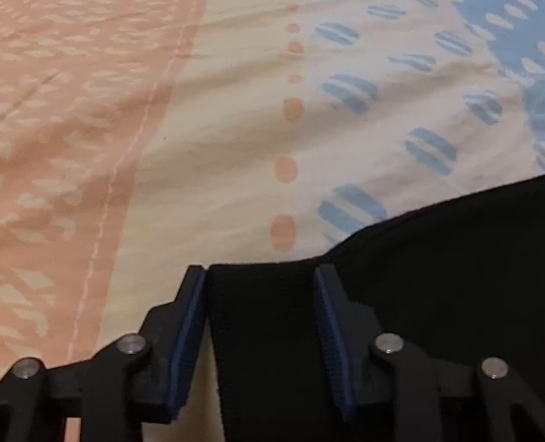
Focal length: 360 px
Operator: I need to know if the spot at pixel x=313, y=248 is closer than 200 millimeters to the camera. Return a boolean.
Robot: true
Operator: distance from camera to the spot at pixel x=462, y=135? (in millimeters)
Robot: 172 millimeters
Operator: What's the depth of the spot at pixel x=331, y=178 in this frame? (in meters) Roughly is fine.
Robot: 0.15 meters
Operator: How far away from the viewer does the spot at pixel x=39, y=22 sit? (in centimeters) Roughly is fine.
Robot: 21 centimeters
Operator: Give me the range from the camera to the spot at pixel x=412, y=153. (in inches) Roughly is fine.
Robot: 6 inches
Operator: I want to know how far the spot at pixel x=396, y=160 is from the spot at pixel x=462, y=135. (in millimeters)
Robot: 49 millimeters
